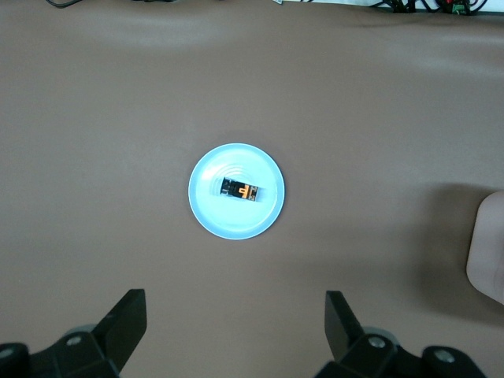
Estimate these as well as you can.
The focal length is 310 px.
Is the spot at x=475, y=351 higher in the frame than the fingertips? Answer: no
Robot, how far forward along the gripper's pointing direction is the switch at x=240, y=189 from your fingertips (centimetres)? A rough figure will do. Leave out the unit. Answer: 41
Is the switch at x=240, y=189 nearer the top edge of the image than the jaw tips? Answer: yes
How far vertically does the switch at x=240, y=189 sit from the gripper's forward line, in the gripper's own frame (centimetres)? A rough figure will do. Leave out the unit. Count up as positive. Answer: 3
